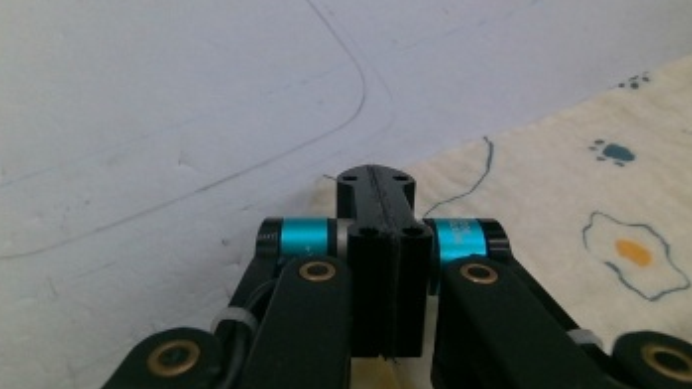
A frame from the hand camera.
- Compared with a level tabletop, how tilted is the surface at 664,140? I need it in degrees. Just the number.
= 4
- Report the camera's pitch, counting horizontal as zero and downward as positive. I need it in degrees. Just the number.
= 58
